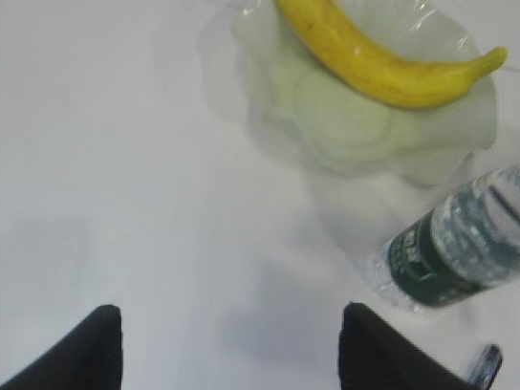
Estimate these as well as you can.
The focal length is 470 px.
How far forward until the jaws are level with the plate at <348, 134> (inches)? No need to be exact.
12 inches
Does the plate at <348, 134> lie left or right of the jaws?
right
